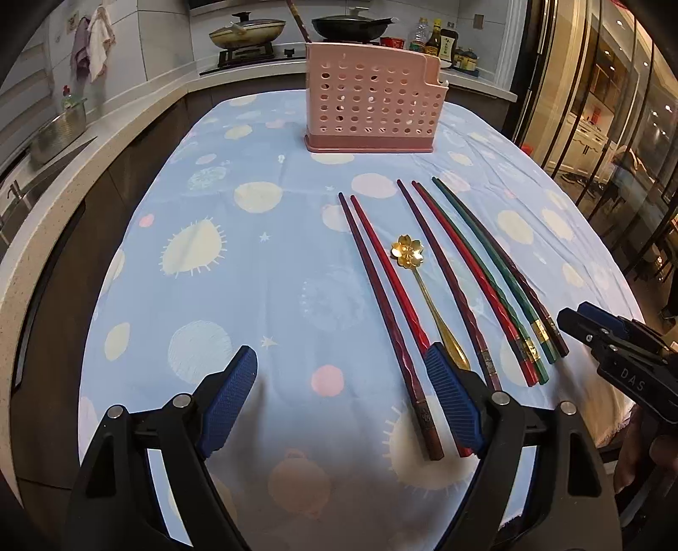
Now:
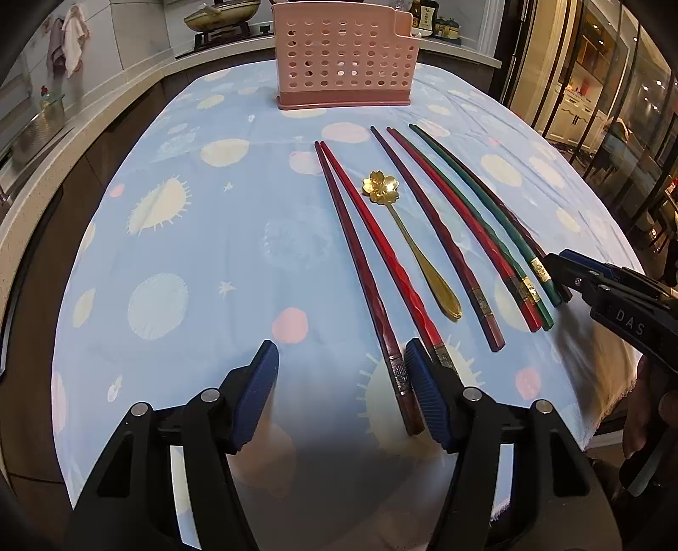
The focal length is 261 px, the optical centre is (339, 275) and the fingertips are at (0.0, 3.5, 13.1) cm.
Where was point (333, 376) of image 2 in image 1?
[364, 424]
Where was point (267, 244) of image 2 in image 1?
[305, 303]
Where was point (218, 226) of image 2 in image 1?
[257, 279]
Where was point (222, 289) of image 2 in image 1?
[264, 343]
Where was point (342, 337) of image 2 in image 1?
[373, 390]
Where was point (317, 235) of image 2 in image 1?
[351, 298]
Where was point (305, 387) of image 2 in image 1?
[339, 431]
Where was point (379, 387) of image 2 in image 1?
[401, 433]
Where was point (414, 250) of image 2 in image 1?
[434, 315]
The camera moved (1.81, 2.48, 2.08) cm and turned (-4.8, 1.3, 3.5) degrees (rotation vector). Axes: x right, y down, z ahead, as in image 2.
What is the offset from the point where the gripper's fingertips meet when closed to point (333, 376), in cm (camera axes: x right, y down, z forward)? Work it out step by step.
Match in image 1: (364, 424)
Lens distortion: too large to triangulate
Depth: about 11.6 cm
Right of the camera: about -0.3 cm
Down from the camera: about 4.8 cm
From the fingertips = (right, down, depth) - fingertips = (-0.3, 4.8, 11.6) - (0.0, 3.5, 13.1) = (-0.3, 1.3, -1.5) cm
If I closed now, would that point be between the fingertips? yes
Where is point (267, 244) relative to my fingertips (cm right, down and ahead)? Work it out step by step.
Match in image 1: (305, 303)
Lens distortion: small
Without the rotation = (305, 303) rotated by (4.8, -1.3, -3.5) degrees = (300, 283)
Parallax in y = 283 - 244 = 39 px
Pixels from centre = 283 - 275 = 8 px
Depth = (focal length * move down - pixels from centre * move ahead) / parallax = (261 * 2.48 - 8 * 2.08) / 39 = (647.28 - 16.64) / 39 = 630.64 / 39 = 16.2 cm
Right of the camera: about -4.6 cm
Down from the camera: about -2.0 cm
From the fingertips = (right, down, depth) - fingertips = (-4.6, -2.0, 16.2) - (0.0, 3.5, 13.1) = (-4.6, -5.5, 3.1) cm
If I closed now, would that point be between the fingertips? no
